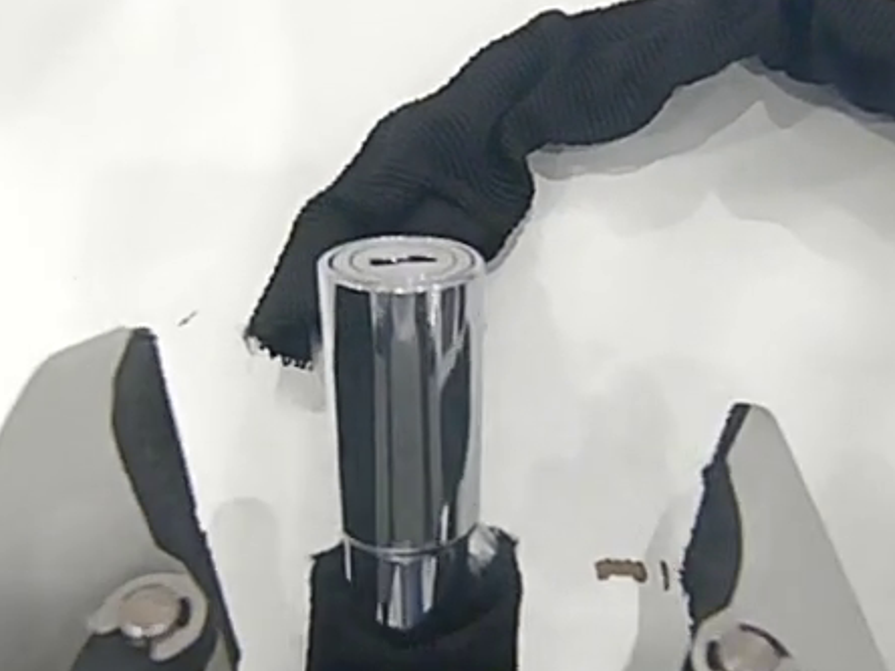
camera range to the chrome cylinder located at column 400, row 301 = 10 cm
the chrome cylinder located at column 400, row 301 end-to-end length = 4 cm
